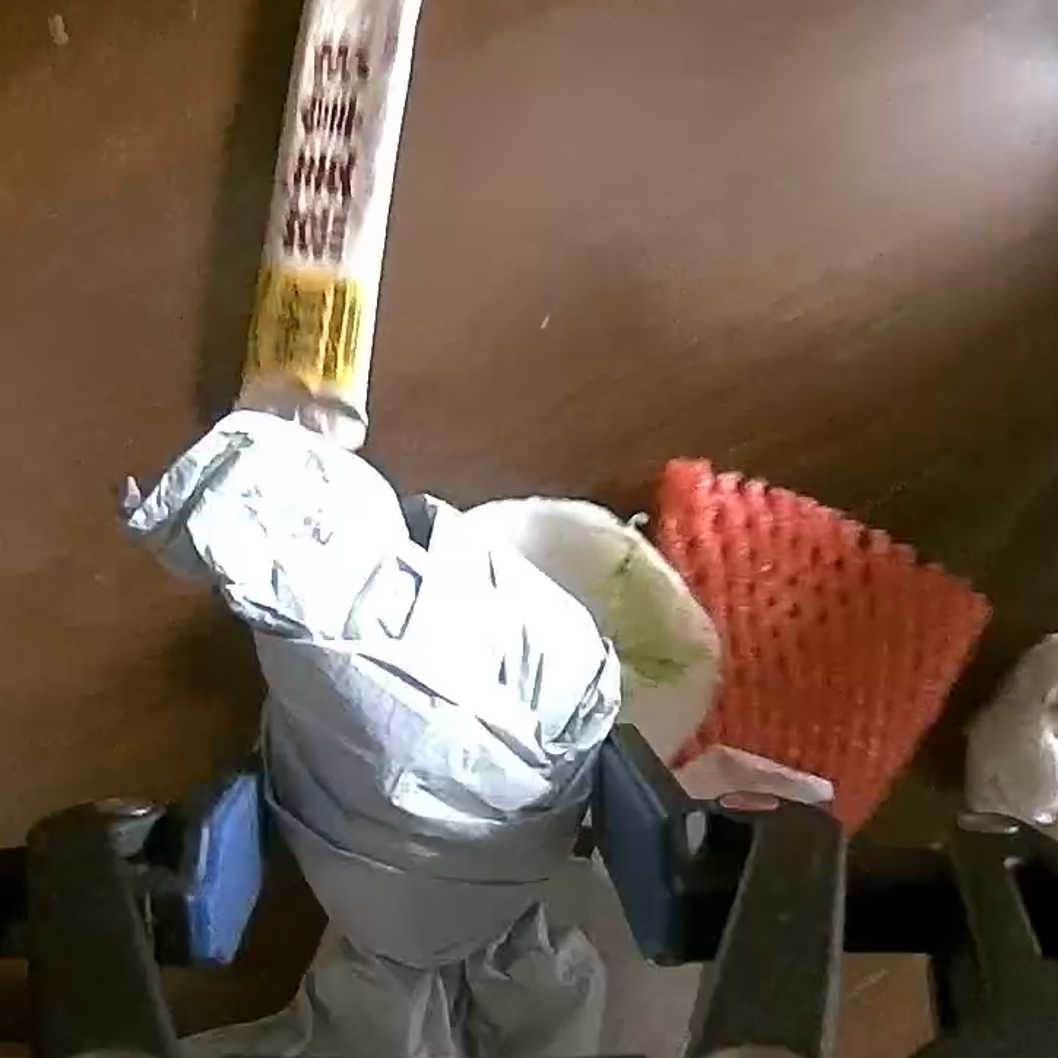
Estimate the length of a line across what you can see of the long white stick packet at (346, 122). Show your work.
Physical size ≈ 2.6 cm
Endpoints: (282, 113), (400, 131)
Apparent size = sqrt((400 - 282)^2 + (131 - 113)^2) = 119 px
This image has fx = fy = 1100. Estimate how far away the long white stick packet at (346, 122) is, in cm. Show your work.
Distance = focal length * physical size / apparent size = 1100 * 2.6 / 119 = 24.0 cm
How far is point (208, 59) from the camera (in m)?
0.224
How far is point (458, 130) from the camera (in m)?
0.236
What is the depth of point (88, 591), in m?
0.230
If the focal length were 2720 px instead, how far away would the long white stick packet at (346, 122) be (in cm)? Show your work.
Distance = focal length * physical size / apparent size = 2720 * 2.6 / 119 = 59.4 cm
